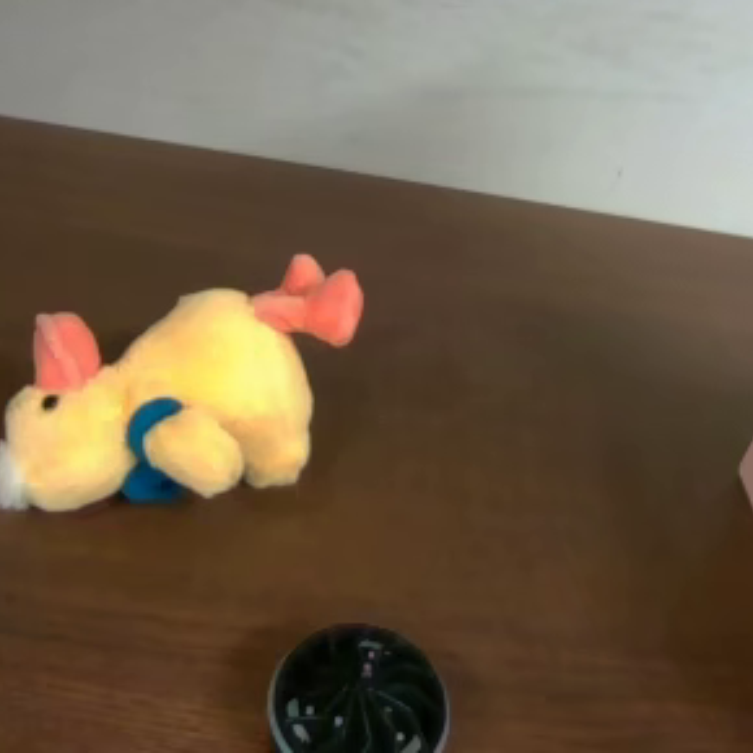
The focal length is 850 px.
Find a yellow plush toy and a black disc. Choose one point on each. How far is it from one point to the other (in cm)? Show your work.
Yellow plush toy: at (151, 427), depth ≈ 29.2 cm
Black disc: at (359, 699), depth ≈ 23.1 cm
Offset across the image ≈ 9.8 cm
Depth offset = 29.2 - 23.1 = 6.1 cm
Straight-line distance = √(offset across the image² + depth offset²) = √(9.8² + 6.1²) = 11.5 cm
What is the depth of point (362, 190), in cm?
60.4
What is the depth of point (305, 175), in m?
0.613
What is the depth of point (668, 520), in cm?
35.3
